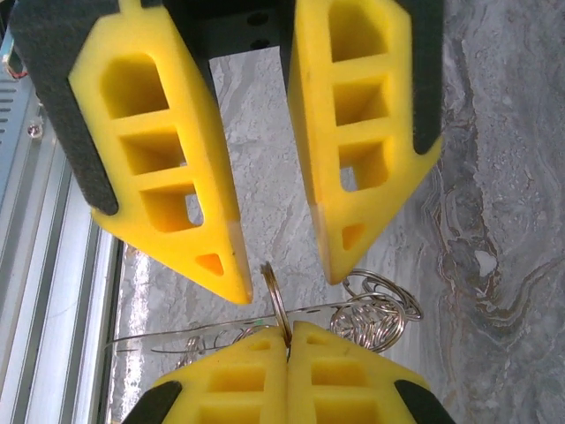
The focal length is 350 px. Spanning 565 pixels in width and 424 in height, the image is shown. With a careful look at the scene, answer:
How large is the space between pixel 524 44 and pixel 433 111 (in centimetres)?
42.6

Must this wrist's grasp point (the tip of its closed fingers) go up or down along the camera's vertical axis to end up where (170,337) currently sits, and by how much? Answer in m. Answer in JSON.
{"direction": "down", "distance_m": 0.054}

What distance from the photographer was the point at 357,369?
2.74 inches

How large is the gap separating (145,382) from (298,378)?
213mm

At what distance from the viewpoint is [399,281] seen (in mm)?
272

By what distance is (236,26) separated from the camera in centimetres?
9.8

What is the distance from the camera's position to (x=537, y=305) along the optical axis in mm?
273

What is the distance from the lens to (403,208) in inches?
11.64

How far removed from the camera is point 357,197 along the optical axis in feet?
0.238

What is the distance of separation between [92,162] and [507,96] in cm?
40.5

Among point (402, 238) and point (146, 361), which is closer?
point (146, 361)

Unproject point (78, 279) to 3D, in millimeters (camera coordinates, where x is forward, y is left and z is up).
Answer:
(256, 154, -50)

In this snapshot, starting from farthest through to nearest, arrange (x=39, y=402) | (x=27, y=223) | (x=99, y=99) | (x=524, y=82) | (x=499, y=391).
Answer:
(x=524, y=82) → (x=27, y=223) → (x=499, y=391) → (x=39, y=402) → (x=99, y=99)

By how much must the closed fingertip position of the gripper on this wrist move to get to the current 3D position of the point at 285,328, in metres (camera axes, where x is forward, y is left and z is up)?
(-0.007, 0.001, 0.006)

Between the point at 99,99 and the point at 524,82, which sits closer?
the point at 99,99

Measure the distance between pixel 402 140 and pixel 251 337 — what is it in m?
0.057

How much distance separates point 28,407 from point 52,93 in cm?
25.4

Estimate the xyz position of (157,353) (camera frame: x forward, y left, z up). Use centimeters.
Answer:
(24.1, 8.9, -9.9)

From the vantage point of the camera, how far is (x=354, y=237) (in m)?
0.077

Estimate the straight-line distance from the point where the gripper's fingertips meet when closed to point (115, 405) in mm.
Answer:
199

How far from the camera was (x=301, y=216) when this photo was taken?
28.6cm

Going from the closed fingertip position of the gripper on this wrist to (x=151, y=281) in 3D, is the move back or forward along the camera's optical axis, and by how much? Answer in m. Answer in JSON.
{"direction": "forward", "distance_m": 0.165}

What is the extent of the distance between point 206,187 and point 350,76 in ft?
0.115

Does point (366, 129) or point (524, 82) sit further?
point (524, 82)

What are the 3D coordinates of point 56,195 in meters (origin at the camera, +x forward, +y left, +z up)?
(0.278, 0.184, 0.014)

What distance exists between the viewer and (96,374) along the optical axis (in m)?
0.234

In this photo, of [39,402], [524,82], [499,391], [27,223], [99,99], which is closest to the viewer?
[99,99]
